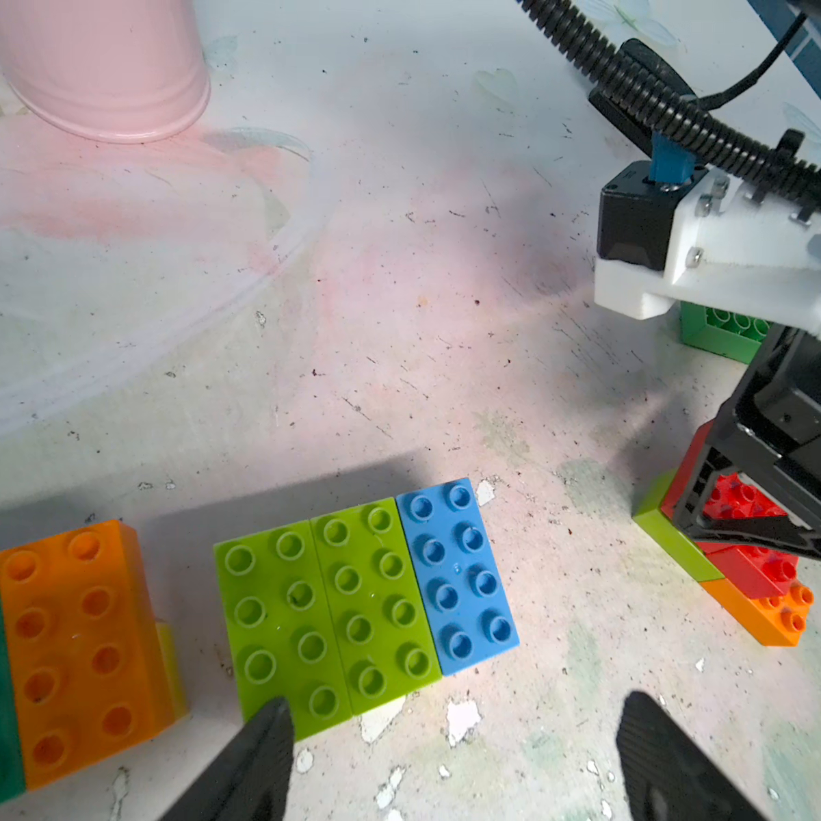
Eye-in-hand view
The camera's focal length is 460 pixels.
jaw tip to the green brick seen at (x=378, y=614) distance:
2.8 inches
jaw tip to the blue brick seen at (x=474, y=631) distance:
3.0 inches
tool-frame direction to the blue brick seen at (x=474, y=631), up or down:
down
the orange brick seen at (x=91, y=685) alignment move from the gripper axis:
left by 4.2 inches, down by 1.3 inches
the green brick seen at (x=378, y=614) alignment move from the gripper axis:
left by 1.1 inches, down by 1.4 inches
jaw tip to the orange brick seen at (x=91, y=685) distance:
4.5 inches
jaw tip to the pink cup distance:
11.1 inches
